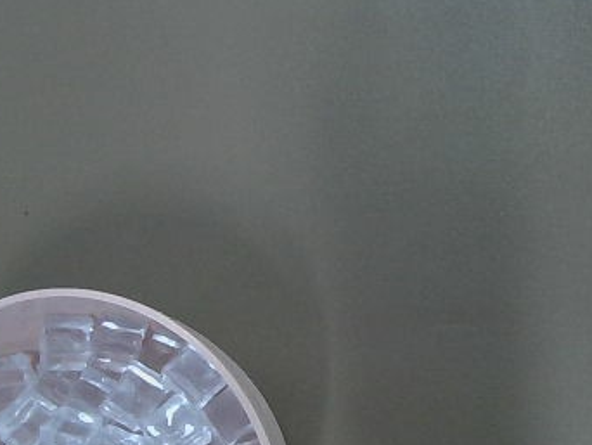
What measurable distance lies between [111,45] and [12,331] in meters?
0.171

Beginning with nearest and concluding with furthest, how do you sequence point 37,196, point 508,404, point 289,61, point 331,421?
point 508,404, point 331,421, point 289,61, point 37,196

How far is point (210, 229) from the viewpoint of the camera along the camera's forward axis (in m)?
0.433

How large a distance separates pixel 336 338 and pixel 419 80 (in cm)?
13.7

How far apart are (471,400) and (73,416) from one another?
0.621ft

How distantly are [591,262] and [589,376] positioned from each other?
2.14 inches

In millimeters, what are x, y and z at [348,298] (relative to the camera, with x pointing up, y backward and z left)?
(-39, -406, -27)

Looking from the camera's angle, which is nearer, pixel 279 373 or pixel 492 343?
pixel 492 343

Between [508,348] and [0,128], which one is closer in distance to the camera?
[508,348]

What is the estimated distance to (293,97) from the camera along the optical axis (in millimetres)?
427

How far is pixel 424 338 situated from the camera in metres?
0.392

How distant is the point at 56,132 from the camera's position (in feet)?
1.534

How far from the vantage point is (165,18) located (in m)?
0.455

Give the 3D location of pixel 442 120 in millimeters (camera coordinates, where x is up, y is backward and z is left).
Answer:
(51, -401, -73)

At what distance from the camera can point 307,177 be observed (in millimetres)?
420

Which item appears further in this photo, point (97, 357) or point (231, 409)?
point (97, 357)

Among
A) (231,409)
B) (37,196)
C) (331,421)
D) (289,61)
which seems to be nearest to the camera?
(231,409)

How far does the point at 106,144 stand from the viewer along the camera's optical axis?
0.457 meters

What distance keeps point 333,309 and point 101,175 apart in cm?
15.2

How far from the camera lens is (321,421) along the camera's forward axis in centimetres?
40.3

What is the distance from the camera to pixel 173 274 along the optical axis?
17.20 inches

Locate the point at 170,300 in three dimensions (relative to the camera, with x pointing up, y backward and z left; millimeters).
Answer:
(-42, -436, 67)

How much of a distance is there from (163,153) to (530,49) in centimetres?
20.0
